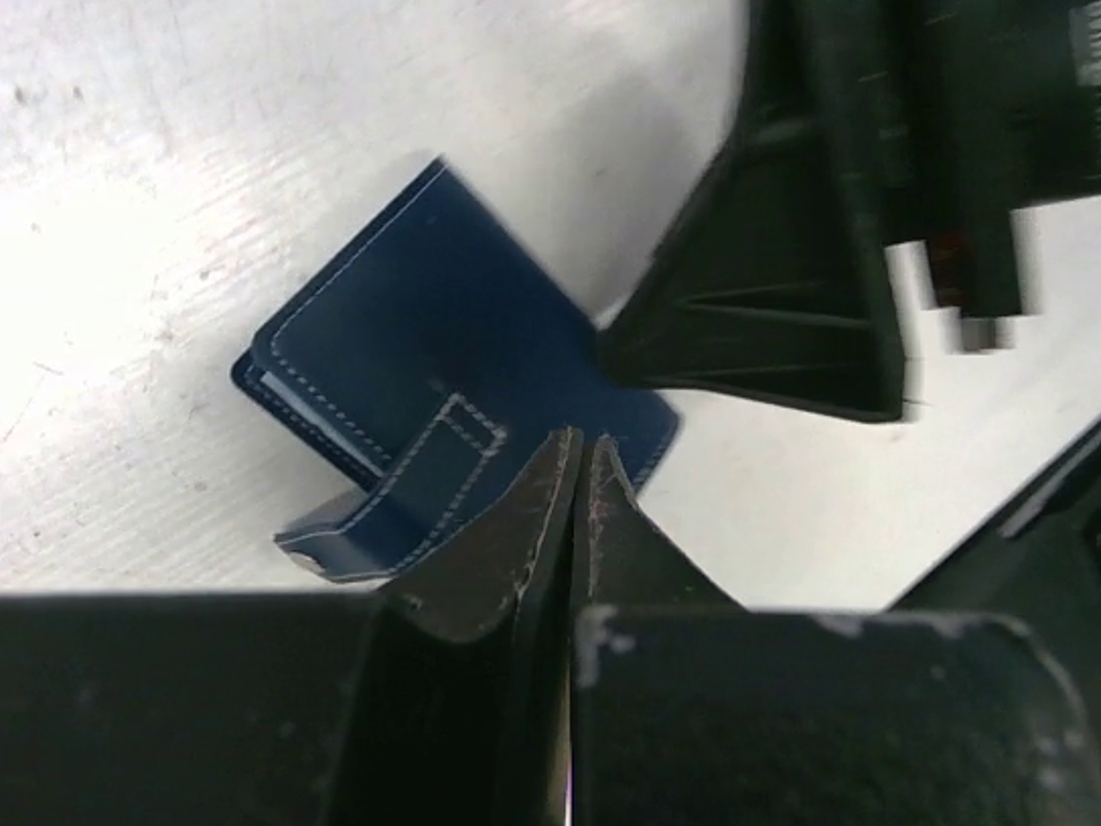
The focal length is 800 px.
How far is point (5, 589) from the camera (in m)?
0.188
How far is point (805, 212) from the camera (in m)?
0.157
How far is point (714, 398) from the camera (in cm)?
26.5
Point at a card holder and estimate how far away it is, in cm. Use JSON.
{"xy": [430, 360], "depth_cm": 19.6}
